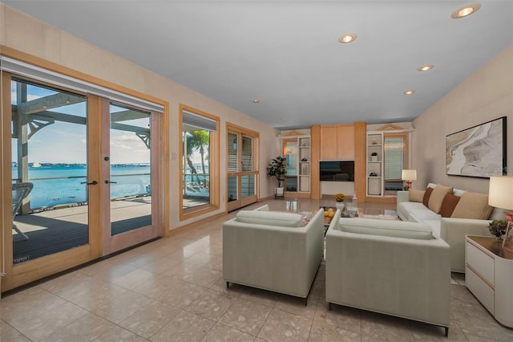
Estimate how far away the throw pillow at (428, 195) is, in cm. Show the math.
Edges: (430, 187), (424, 205)
True span ≈ 37.0 cm
Span in pixels = √((430 − 424)² + (205 − 187)²) = 19 px
Focal length ≈ 220 px
Depth = focal length × true span ÷ span in pixels = 220 × 37.0 ÷ 19 = 428.4 cm
